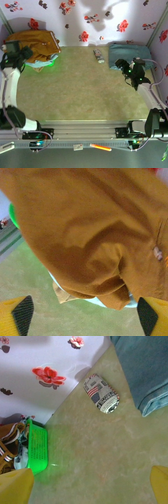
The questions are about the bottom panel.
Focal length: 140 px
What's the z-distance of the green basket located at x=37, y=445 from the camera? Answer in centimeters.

59.9cm

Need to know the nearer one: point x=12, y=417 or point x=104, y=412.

point x=104, y=412

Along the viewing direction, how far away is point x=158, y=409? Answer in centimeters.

26.1cm

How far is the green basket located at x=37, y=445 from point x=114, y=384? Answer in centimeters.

41.9cm

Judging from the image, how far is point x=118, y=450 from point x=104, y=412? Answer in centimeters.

10.1cm

